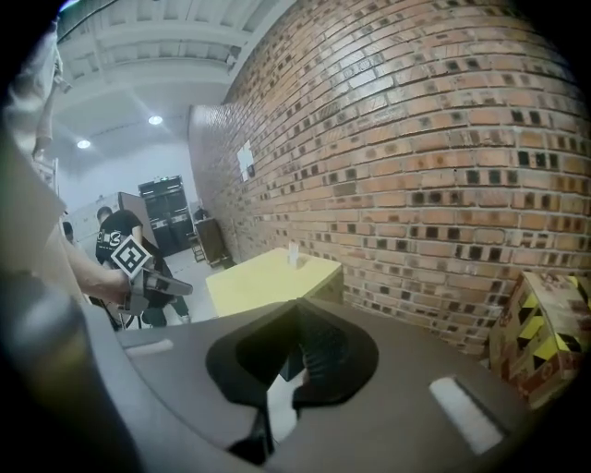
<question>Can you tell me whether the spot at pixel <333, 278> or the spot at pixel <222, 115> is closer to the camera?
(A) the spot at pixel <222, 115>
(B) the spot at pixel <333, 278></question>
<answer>B</answer>
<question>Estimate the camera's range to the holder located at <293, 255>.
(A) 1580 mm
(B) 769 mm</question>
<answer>B</answer>
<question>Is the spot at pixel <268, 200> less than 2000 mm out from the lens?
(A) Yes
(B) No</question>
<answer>A</answer>
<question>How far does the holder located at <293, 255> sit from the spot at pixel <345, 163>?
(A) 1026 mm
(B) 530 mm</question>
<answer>B</answer>
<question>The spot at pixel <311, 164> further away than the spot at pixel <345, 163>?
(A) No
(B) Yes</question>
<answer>B</answer>
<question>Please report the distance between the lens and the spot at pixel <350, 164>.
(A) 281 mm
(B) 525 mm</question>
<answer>B</answer>
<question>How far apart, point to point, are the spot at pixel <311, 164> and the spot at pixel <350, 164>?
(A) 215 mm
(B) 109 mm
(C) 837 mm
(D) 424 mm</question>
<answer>A</answer>
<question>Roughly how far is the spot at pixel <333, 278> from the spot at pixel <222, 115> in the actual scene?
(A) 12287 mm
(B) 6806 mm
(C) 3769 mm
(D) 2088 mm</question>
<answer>D</answer>
